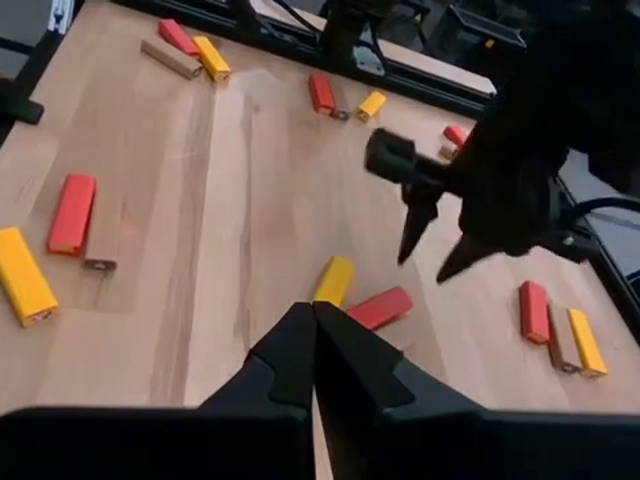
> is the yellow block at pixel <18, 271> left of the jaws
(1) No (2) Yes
(2)
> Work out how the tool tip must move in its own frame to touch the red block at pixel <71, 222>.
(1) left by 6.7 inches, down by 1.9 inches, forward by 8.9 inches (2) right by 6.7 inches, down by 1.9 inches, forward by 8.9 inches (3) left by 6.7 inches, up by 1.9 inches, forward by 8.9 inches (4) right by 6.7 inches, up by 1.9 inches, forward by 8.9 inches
(1)
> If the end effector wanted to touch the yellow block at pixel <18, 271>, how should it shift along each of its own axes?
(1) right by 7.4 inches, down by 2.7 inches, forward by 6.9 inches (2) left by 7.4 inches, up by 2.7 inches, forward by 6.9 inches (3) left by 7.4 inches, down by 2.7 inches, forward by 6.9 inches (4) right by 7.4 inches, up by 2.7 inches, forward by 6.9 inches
(3)
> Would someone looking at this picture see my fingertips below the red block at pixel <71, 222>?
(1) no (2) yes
(2)
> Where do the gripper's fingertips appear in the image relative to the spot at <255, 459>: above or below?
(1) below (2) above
(2)
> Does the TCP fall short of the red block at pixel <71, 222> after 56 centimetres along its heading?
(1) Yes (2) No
(2)
